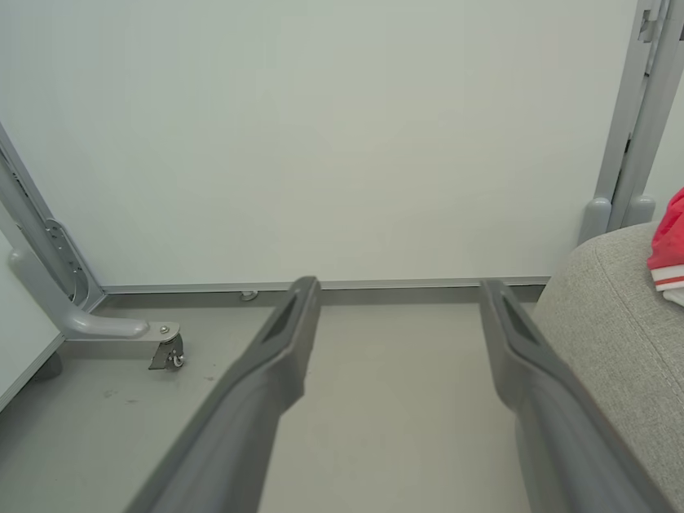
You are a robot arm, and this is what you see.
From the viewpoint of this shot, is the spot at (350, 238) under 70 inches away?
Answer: yes
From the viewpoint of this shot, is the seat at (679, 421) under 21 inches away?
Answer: yes
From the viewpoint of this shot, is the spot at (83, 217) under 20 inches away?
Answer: no
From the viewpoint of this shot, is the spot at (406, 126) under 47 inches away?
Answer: yes
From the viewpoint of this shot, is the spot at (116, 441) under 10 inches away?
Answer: no
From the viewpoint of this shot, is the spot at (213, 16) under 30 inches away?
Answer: yes
